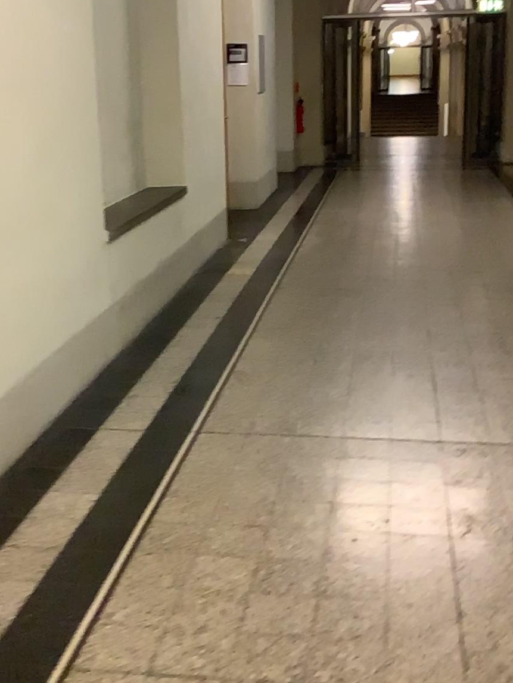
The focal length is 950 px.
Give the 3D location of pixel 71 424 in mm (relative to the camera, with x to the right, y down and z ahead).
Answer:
(-812, 364, 4222)

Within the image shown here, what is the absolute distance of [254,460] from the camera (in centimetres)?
380

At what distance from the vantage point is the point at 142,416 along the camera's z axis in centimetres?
429

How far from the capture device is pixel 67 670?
254cm

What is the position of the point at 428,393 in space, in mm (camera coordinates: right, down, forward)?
(806, 242, 4492)

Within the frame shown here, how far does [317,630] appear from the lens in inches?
106

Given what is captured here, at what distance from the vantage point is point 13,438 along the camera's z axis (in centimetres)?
390

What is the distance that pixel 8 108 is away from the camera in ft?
12.0

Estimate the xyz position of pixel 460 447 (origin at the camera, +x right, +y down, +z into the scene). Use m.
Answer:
(0.82, 0.42, 3.89)

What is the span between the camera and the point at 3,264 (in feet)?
12.0

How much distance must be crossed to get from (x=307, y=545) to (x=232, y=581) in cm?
32

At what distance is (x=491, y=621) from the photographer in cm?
271

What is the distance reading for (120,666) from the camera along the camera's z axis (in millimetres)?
2559
